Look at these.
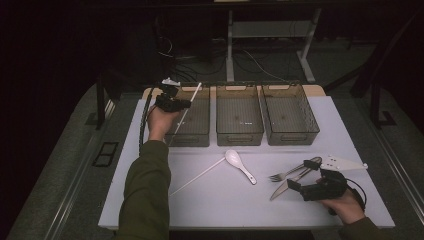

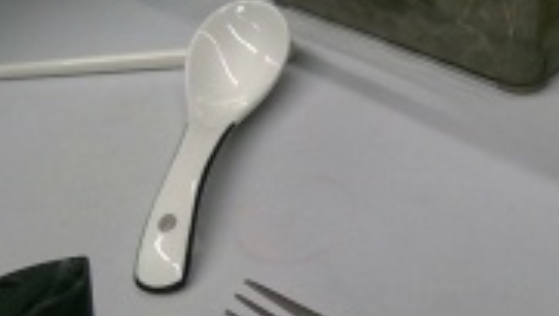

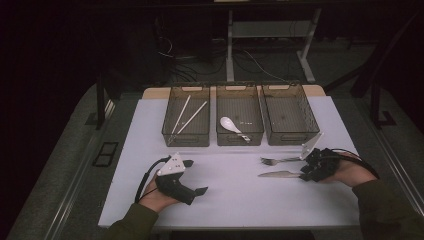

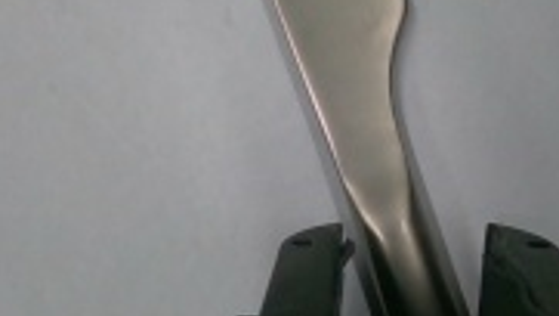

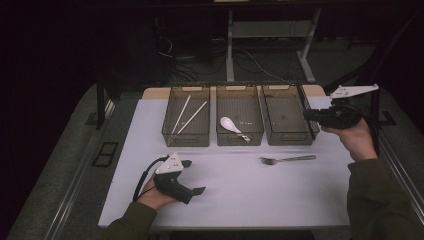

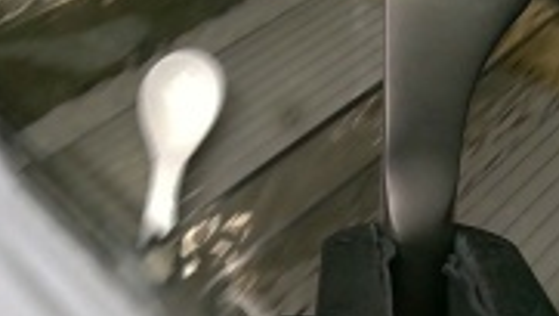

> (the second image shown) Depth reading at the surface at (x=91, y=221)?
Depth: 9.3 in.
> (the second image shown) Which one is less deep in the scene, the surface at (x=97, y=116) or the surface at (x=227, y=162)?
It looks like the surface at (x=227, y=162) is nearer.
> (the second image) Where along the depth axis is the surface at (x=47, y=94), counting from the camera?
It's about 12.2 in away.
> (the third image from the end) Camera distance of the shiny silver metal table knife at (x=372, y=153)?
It's 4.8 in away.
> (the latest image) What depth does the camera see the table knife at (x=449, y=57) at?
About 3.6 in.
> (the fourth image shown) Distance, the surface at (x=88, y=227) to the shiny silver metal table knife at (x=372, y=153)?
approx 2.5 in
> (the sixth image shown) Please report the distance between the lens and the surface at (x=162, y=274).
Roughly 9.5 in from the viewpoint.
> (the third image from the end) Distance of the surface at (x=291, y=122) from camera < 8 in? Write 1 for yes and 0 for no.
1
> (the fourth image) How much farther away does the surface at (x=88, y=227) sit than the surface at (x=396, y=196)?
Something like 1.0 in.
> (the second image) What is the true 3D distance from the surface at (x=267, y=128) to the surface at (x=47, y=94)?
Close to 4.5 in.
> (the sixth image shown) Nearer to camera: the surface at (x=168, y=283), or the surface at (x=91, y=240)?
Closer: the surface at (x=168, y=283)
